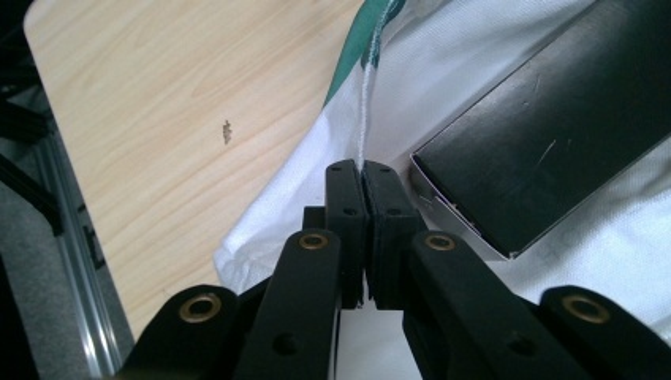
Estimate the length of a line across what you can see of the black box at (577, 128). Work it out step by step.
True size ≈ 4.7 cm
Opposite edges: (523, 63), (615, 173)
Size in the image = sqrt((615 - 523)^2 + (173 - 63)^2) = 143 px
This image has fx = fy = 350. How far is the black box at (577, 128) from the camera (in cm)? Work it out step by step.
Depth = focal length * true size / size in the image = 350 * 4.7 / 143 = 11.5 cm
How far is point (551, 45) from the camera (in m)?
0.121
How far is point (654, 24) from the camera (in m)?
0.115
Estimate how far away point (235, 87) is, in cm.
22.2
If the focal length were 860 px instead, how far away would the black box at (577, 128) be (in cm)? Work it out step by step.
Depth = focal length * true size / size in the image = 860 * 4.7 / 143 = 28.3 cm
